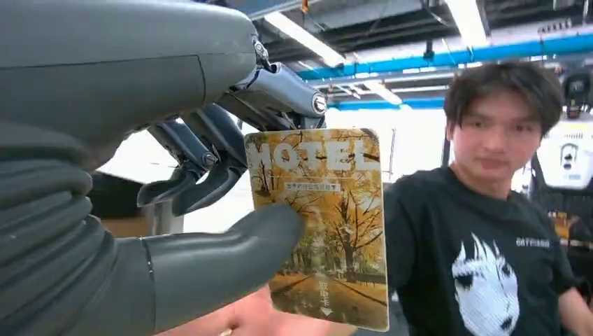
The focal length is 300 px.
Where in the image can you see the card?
[318, 225]

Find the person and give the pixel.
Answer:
(500, 232)

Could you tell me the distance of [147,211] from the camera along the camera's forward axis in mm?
783
